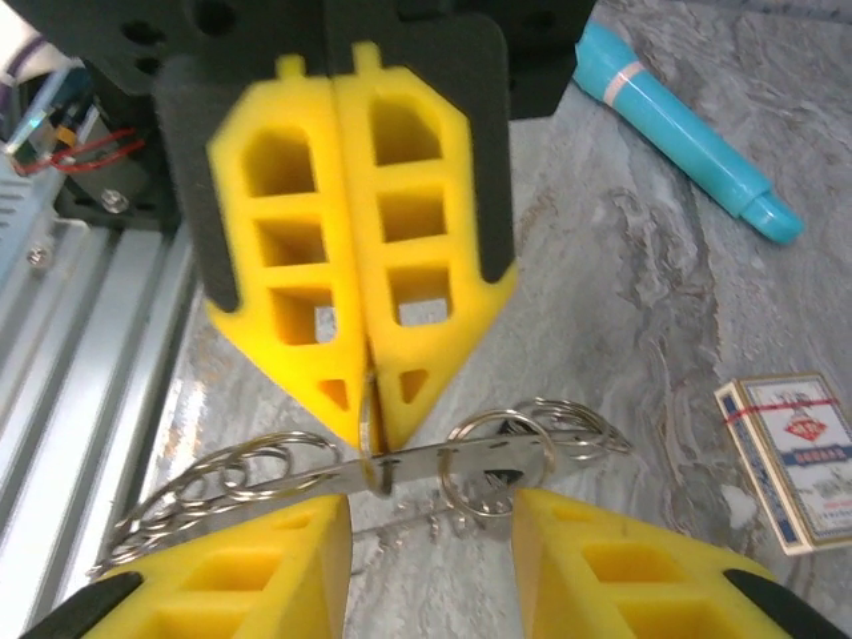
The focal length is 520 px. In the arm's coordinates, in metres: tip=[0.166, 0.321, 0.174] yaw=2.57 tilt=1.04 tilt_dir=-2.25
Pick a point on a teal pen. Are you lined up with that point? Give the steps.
Teal pen: pixel (610, 73)
Going straight down, the gripper lands at: (373, 603)
Offset right in the picture: about 0.165 m
Offset up in the picture: about 0.358 m
Picture right, in the arm's axes = (cos(yaw), sin(yaw)) = (cos(2.57), sin(2.57)) = (-0.841, 0.541)
Picture up, in the arm's axes = (-sin(yaw), cos(yaw)) = (-0.541, -0.841)
Move = offset right * picture right + offset up * picture up = 0.165 * (-0.841, 0.541) + 0.358 * (-0.541, -0.841) = (-0.332, -0.212) m
Goal = tip + move = (0.166, 0.321) + (-0.332, -0.212) = (-0.166, 0.109) m
Length of the move = sqrt((-0.332)^2 + (-0.212)^2) = 0.394 m
Lined up (within 0.02 m)? 0.394 >= 0.02, so no
